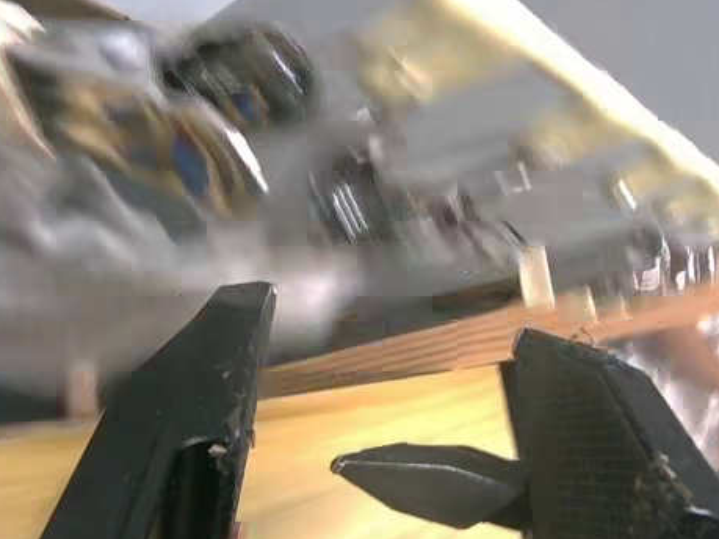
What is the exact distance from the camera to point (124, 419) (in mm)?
64

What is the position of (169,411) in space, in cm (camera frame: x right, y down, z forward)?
(-2.1, 1.5, 6.6)

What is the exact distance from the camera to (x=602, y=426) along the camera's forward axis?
0.076 metres

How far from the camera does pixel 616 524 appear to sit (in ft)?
0.225

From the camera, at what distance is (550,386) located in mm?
90

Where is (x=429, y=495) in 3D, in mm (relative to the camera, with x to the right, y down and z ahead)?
(22, 70, 188)

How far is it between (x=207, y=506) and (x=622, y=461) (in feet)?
0.154

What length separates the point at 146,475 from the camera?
5.9cm

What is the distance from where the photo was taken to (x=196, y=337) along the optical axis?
0.258 ft

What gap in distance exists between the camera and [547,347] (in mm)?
95

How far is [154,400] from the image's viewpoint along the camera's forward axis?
6.7 centimetres

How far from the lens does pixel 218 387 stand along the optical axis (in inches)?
2.74

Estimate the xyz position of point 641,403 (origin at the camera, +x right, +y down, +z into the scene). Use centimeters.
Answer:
(3.4, 1.6, 7.4)

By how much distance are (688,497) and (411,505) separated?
14.1 cm
